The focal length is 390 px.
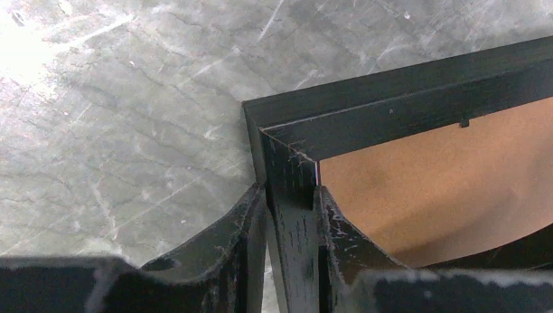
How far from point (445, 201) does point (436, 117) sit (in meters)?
0.055

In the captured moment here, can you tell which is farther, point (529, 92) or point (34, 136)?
point (529, 92)

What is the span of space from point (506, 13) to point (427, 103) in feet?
0.217

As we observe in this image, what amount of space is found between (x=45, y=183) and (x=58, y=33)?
0.053 meters

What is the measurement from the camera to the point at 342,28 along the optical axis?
0.145 metres

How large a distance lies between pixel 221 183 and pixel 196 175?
11 mm

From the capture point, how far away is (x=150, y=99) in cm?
13.8

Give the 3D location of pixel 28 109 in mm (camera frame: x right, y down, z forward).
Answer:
(-78, -15, 129)

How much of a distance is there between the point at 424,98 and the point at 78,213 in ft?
0.445

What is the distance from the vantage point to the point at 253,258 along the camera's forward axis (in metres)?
0.081

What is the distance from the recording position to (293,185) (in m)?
0.140

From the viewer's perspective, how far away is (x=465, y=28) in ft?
0.527

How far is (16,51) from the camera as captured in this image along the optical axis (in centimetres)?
12.0

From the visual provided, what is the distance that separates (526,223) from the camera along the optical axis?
8.51 inches

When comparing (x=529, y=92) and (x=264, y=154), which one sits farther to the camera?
(x=529, y=92)

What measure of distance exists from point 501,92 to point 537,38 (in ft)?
0.165

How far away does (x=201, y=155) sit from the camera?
15.4cm

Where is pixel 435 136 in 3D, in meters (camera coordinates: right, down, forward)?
(0.068, -0.009, 0.161)

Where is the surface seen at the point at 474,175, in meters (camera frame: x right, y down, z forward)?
(0.096, 0.009, 0.181)

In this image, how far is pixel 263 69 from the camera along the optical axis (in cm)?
14.4

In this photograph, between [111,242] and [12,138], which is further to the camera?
[111,242]
